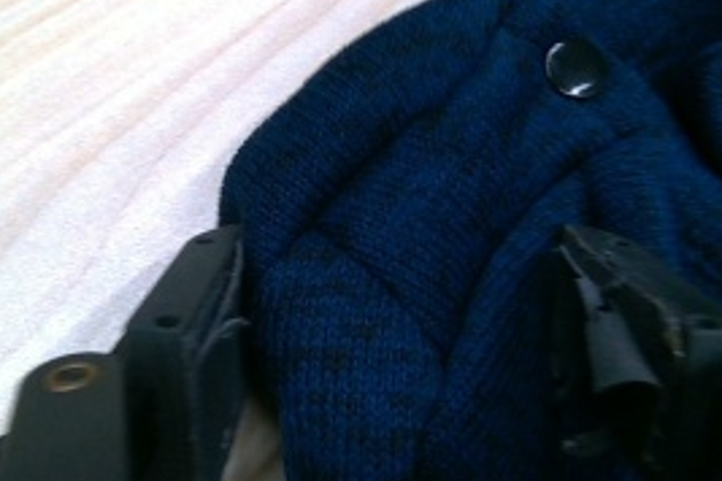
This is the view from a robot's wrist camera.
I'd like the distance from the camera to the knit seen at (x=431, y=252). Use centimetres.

About 9.1 cm.

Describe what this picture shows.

A close-up view shows a bunched-up, dark blue knitted item with a shiny dark button near the top. Two black gripper fingers are on either side of the fabric, and the one on the right looks worn or torn. A pale surface with faint streaks fills the upper left.

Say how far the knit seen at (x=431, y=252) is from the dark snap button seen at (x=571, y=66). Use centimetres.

About 4.4 cm.

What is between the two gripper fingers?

Dark blue knitted fabric

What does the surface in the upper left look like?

Pale, with a faint wood-like grain

